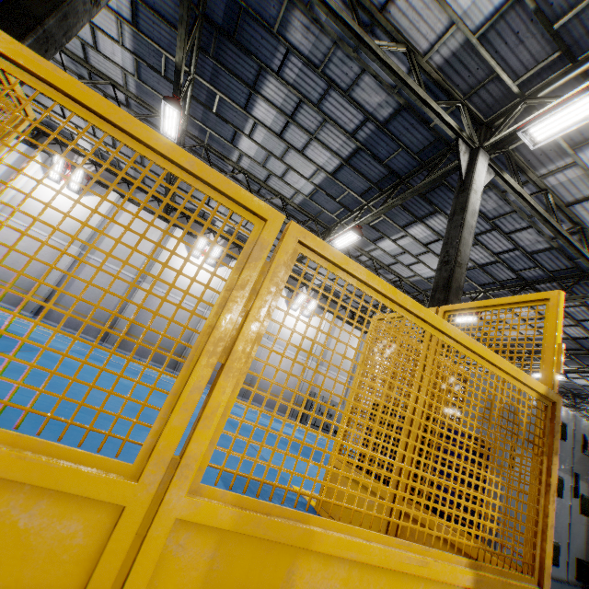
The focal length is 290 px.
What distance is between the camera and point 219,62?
8.95 m

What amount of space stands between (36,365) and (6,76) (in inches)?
103

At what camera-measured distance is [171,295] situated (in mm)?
17984

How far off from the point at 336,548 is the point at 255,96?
11345 mm

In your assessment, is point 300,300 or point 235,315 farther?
point 300,300

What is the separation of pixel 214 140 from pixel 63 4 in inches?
350

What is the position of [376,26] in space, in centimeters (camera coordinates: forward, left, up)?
(665, -186, 606)

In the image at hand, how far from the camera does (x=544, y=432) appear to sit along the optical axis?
1.71m

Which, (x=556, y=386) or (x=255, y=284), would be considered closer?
(x=255, y=284)

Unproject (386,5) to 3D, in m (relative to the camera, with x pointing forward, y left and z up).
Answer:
(6.36, -1.98, 6.23)

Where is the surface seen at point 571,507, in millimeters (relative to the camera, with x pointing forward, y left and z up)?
(3740, -3512, -2706)

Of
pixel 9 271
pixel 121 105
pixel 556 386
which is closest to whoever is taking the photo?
pixel 556 386

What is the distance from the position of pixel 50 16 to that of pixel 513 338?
22298mm

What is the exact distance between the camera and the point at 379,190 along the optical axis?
11.1 meters

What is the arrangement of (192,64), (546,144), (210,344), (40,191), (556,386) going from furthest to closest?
(40,191) > (192,64) > (546,144) > (556,386) > (210,344)

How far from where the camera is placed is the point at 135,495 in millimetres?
807

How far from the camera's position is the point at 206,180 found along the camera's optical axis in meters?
1.04

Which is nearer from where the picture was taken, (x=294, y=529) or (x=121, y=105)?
(x=294, y=529)

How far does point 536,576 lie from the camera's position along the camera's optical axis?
4.84ft

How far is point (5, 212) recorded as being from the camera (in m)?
15.2

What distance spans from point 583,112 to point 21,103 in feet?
28.0

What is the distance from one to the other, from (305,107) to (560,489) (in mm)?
10458

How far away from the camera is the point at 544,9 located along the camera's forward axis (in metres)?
5.62
